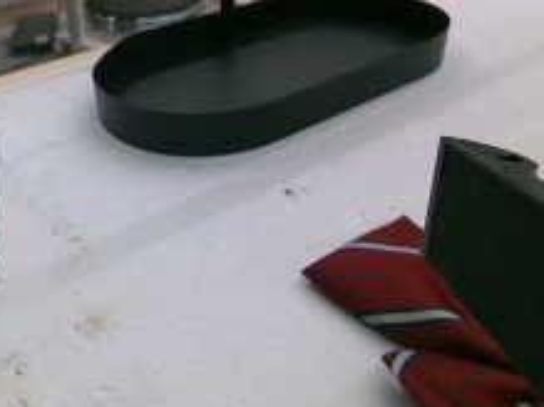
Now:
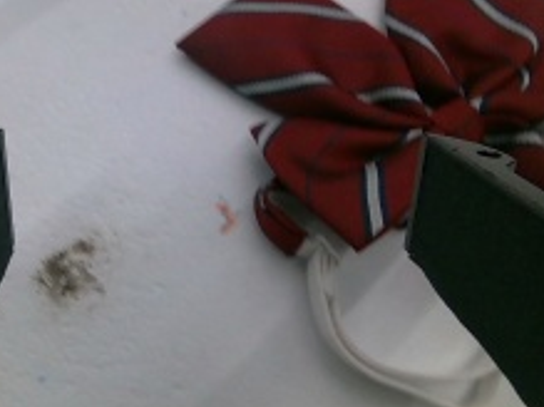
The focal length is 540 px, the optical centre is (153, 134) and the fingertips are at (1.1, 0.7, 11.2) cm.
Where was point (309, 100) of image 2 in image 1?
[442, 333]
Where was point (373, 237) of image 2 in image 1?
out of view
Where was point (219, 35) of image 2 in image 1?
[345, 267]
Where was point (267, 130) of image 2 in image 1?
[400, 358]
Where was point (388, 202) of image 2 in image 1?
out of view
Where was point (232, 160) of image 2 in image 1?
[362, 389]
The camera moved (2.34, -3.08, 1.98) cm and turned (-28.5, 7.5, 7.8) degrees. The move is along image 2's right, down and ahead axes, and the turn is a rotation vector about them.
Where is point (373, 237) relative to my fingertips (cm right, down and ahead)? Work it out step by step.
In image 1: out of view, so can't triangulate
Depth by eye ≈ 15.9 cm
Right of the camera = (x - centre x) · depth / focal length = (373 - 153) · 15.9 / 540 = 6.5 cm
Down from the camera = (y - centre y) · depth / focal length = (237 - 134) · 15.9 / 540 = 3.0 cm
From the fingertips = (right, down, depth) - fingertips = (6.5, 3.0, 15.9) - (1.1, 0.7, 11.2) = (5.4, 2.3, 4.7) cm
Between the fingers? no
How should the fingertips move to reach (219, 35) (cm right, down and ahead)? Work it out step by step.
In image 1: (345, 267)
Lens distortion: small
Without the rotation = (345, 267) rotated by (28.5, -7.5, -7.8) degrees = (267, -29)
Parallax in y = -29 - 35 = -64 px
Pixels from centre = -29 - 134 = -163 px
Depth = (focal length · move down - pixels from centre · move ahead) / parallax = (540 · (-3.08) - (-163) · 1.98) / (-64) = (-1663.2 - (-322.74)) / (-64) = -1340.46 / (-64) = 20.9 cm
Right of the camera = (x - centre x) · depth / focal length = (219 - 153) · 20.9 / 540 = 2.6 cm
Down from the camera = (y - centre y) · depth / focal length = (35 - 134) · 20.9 / 540 = -3.8 cm
From the fingertips = (right, down, depth) - fingertips = (2.6, -3.8, 20.9) - (1.1, 0.7, 11.2) = (1.5, -4.5, 9.7) cm
Between the fingers? no
